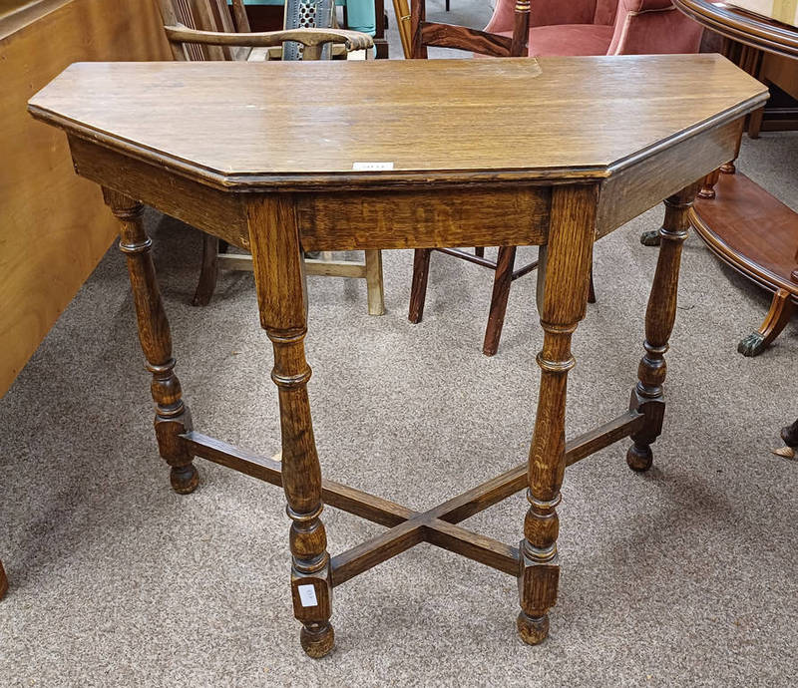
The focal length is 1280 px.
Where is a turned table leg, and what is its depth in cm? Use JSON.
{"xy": [292, 411], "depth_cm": 189.3}
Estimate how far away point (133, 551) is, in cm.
234.9
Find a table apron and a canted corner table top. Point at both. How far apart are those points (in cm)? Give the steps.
Table apron: at (425, 218), depth ≈ 172.1 cm
Canted corner table top: at (398, 115), depth ≈ 188.2 cm
Gap across the image ≈ 17.2 cm
Depth gap = 188.2 − 172.1 = 16.1 cm
Distance = √(gap across the image² + depth gap²) = √(17.2² + 16.1²) = 23.6 cm
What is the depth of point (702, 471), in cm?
253.9
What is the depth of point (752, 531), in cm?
237.9
